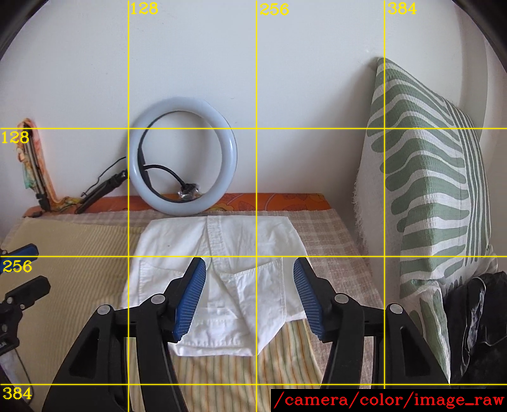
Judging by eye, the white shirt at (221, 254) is 11 inches from the camera.
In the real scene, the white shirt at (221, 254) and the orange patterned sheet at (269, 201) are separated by 9 inches, point to point.
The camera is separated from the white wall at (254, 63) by 12 inches.
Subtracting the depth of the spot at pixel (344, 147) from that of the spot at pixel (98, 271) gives -6 inches.
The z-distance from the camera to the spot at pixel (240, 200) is 18 inches.
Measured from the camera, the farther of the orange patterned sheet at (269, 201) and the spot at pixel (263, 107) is the orange patterned sheet at (269, 201).
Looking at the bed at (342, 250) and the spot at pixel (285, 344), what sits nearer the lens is the spot at pixel (285, 344).
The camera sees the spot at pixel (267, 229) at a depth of 12 inches.
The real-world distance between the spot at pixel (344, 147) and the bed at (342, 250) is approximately 10 inches.
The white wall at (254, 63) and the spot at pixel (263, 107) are 4 inches apart.
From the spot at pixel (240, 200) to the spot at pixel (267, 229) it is 7 inches.
